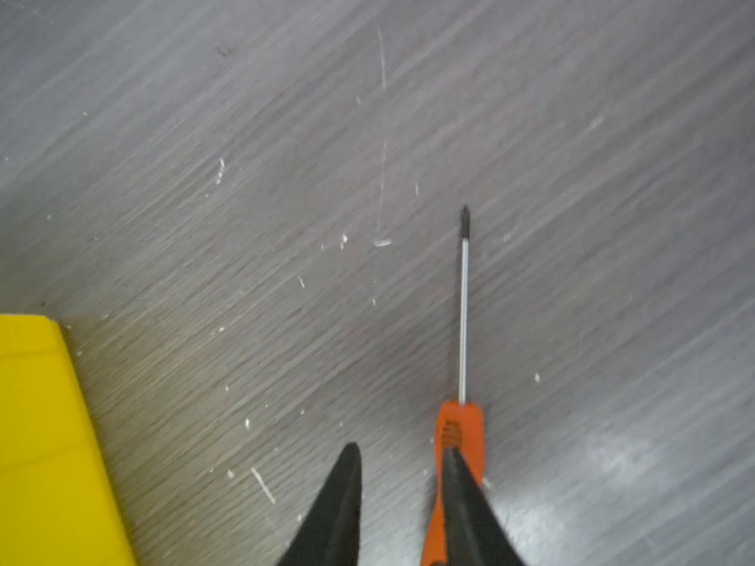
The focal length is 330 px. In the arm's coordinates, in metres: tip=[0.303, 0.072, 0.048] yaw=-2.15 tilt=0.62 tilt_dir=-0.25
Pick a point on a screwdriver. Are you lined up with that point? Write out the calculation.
Screwdriver: at (460, 424)
Going straight down, the gripper lands at: (424, 420)
Error right in the image: about 0.014 m
Error up in the image: about 0.002 m
Image right, in the arm's axes = (cos(yaw), sin(yaw)) = (cos(-2.15), sin(-2.15)) = (-0.547, -0.837)
Image up, in the arm's axes = (-sin(yaw), cos(yaw)) = (0.837, -0.547)
Move = error right * image right + error up * image up = 0.014 * (-0.547, -0.837) + 0.002 * (0.837, -0.547) = (-0.006, -0.013) m
Goal = tip + move = (0.303, 0.072) + (-0.006, -0.013) = (0.297, 0.059) m
Distance to move = sqrt((-0.006)^2 + (-0.013)^2) = 0.014 m
Lined up (within 0.02 m)? 0.014 < 0.02, so yes
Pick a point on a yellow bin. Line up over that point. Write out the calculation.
Yellow bin: at (35, 511)
Going straight down, the gripper lands at: (424, 420)
Error right in the image: about -0.134 m
Error up in the image: about -0.027 m
Image right, in the arm's axes = (cos(yaw), sin(yaw)) = (cos(-2.15), sin(-2.15)) = (-0.547, -0.837)
Image up, in the arm's axes = (-sin(yaw), cos(yaw)) = (0.837, -0.547)
Move = error right * image right + error up * image up = -0.134 * (-0.547, -0.837) + (-0.027) * (0.837, -0.547) = (0.051, 0.127) m
Goal = tip + move = (0.303, 0.072) + (0.051, 0.127) = (0.354, 0.199) m
Distance to move = sqrt(0.051^2 + 0.127^2) = 0.137 m
Lined up before the move (within 0.02 m)? 0.137 >= 0.02, so no
